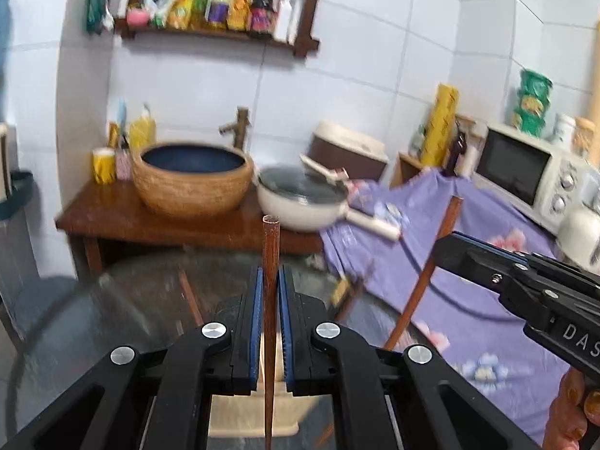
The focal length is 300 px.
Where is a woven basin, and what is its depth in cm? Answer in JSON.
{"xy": [182, 180], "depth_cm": 73.4}
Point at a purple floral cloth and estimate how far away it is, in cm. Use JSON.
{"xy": [478, 337], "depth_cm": 59.0}
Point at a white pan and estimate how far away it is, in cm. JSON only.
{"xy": [306, 202], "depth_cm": 79.6}
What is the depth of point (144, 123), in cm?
99.5
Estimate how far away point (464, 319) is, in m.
0.644
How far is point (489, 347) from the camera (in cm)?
54.8
